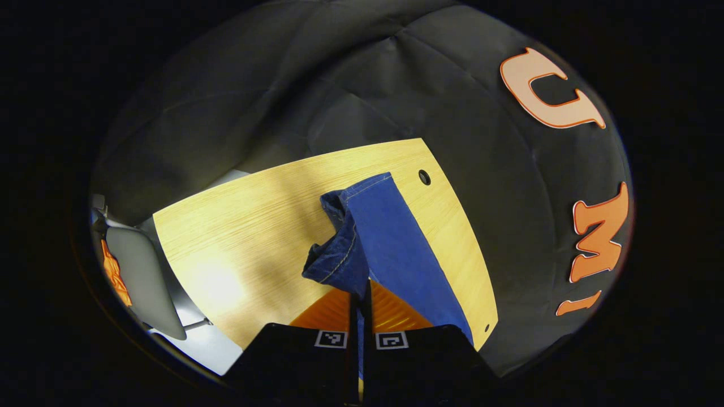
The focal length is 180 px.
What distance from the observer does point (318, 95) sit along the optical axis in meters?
0.617

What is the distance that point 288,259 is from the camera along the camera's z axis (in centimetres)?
27.0

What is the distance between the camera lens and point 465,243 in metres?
0.587

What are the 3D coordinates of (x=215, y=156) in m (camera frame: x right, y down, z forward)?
(-0.631, -0.252, 0.563)

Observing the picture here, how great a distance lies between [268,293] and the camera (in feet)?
0.756

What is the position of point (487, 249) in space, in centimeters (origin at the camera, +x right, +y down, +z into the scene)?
(55.5, 21.0, 63.5)

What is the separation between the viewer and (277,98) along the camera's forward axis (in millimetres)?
497

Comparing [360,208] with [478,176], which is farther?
[478,176]

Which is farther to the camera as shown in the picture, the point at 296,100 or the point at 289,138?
the point at 289,138

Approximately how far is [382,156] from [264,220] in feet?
1.181

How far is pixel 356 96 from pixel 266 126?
417mm

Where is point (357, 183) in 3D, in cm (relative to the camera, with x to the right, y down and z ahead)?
(-0.9, -6.0, 40.0)

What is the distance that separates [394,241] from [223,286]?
359mm

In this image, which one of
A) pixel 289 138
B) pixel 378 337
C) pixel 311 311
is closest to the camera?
pixel 378 337

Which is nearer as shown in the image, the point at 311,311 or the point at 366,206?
the point at 311,311

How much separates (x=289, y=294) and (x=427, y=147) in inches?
28.09

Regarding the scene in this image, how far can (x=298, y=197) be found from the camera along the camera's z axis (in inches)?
12.54

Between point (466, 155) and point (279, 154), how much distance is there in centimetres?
93.6

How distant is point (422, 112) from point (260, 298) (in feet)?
2.460

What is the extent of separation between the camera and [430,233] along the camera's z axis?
48.7 cm

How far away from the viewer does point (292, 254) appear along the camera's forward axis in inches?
10.93

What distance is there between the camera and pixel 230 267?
0.698 ft

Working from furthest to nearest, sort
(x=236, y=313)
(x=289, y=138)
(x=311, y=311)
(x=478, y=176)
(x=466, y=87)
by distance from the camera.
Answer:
1. (x=289, y=138)
2. (x=478, y=176)
3. (x=466, y=87)
4. (x=236, y=313)
5. (x=311, y=311)
